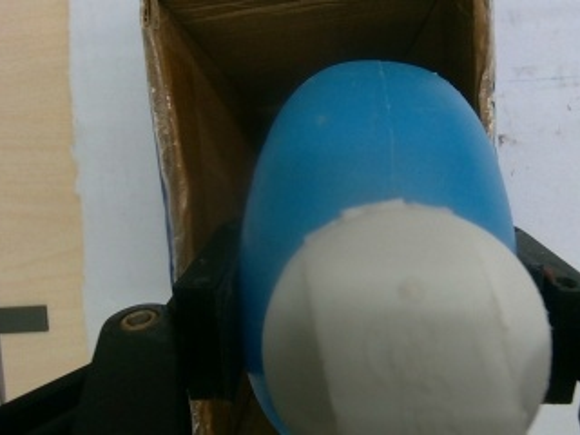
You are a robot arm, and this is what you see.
[INFO] pixel x=229, y=357 observed depth: 7.7 centimetres
[INFO] the box at x=205, y=118 observed depth: 15.5 centimetres
[INFO] pixel x=8, y=214 observed depth: 30.9 centimetres
[INFO] pixel x=196, y=200 observed depth: 13.2 centimetres
[INFO] pixel x=111, y=278 observed depth: 28.9 centimetres
[INFO] pixel x=332, y=20 observed depth: 14.7 centimetres
[INFO] pixel x=223, y=321 depth value: 7.5 centimetres
[INFO] camera-to-pixel x=205, y=185 distance: 14.4 centimetres
